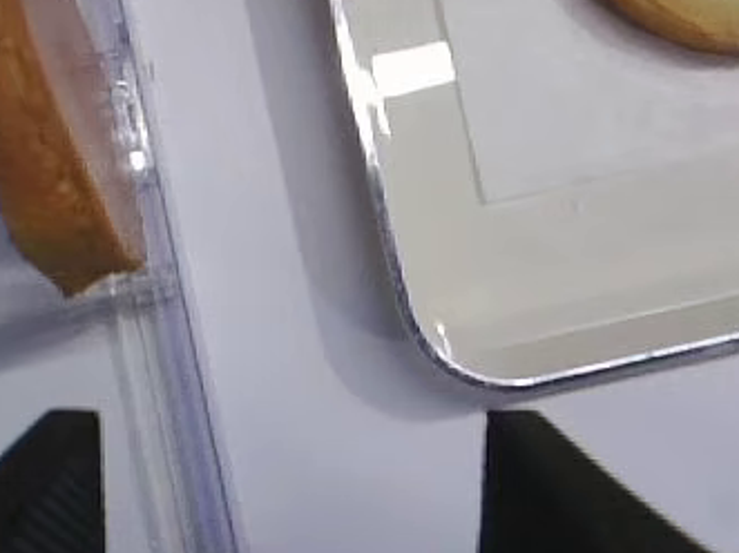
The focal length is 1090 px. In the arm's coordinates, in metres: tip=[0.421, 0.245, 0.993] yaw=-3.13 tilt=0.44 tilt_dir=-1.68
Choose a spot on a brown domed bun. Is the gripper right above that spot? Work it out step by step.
Brown domed bun: at (32, 121)
Where the gripper would land: (250, 375)
Offset right in the picture ≈ -0.043 m
Offset up in the picture ≈ 0.055 m
Picture right, in the arm's axes = (cos(yaw), sin(yaw)) = (cos(-3.13), sin(-3.13)) = (-1.000, -0.012)
Picture up, in the arm's axes = (-sin(yaw), cos(yaw)) = (0.012, -1.000)
Move = offset right × picture right + offset up × picture up = -0.043 × (-1.000, -0.012) + 0.055 × (0.012, -1.000) = (0.044, -0.054) m
Goal = tip + move = (0.421, 0.245) + (0.044, -0.054) = (0.465, 0.191) m
Length of the move = √(0.044² + (-0.054)²) = 0.070 m
Lined up (within 0.02 m)? 0.070 ≥ 0.02, so no
